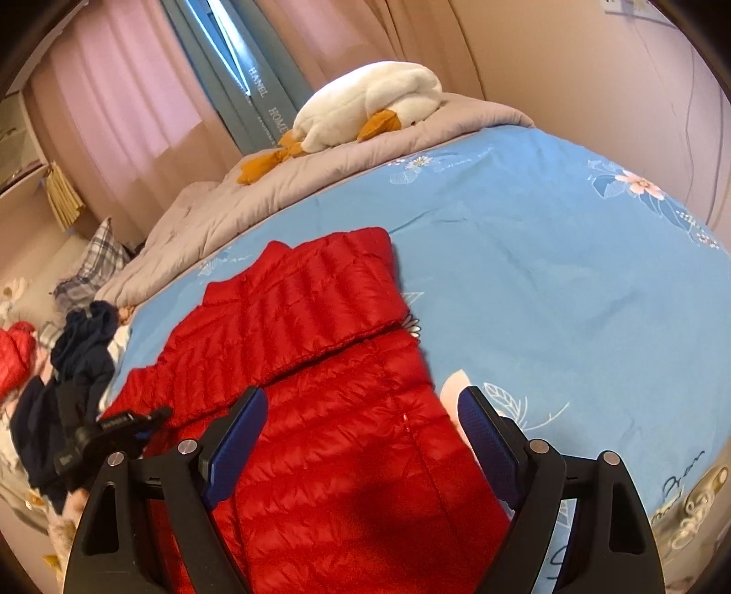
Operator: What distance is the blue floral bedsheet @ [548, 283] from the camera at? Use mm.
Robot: Approximately 246 mm.
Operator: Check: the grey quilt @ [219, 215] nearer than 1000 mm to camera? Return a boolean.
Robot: True
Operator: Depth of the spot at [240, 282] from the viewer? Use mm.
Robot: 440 mm or so.
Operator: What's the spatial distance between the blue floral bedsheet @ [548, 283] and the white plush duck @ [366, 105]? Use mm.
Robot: I'd say 680 mm.
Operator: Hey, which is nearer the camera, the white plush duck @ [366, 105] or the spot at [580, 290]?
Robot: the spot at [580, 290]
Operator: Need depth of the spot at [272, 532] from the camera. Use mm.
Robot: It's 162 mm away.
